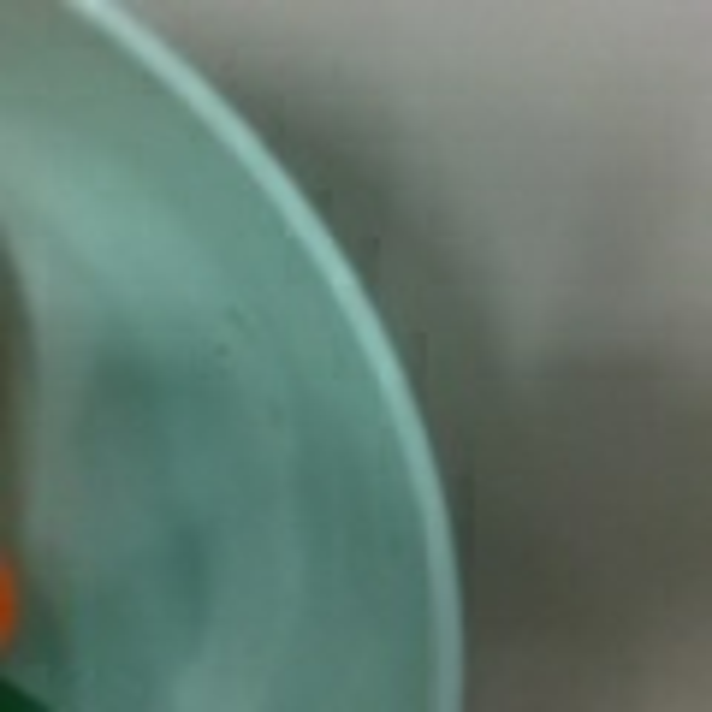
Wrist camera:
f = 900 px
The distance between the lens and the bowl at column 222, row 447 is 4.6 inches.
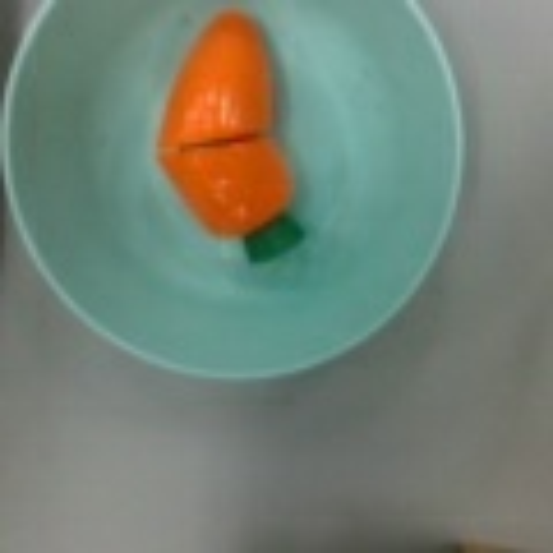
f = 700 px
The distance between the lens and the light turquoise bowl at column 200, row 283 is 9.7 inches.
